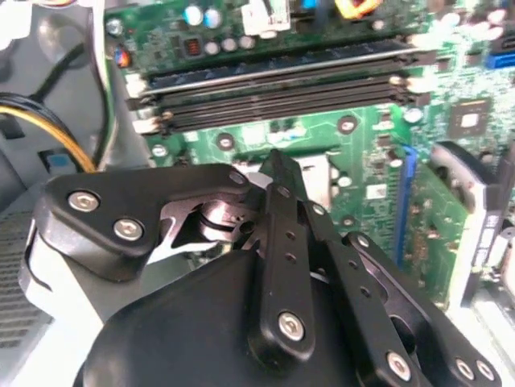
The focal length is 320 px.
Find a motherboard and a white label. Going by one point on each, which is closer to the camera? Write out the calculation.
Motherboard: at (360, 94), depth ≈ 17.7 cm
White label: at (376, 191), depth ≈ 21.8 cm
Depths: 17.7 < 21.8
Answer: motherboard
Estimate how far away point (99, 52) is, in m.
0.17
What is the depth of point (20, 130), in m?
0.21
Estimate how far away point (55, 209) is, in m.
0.07
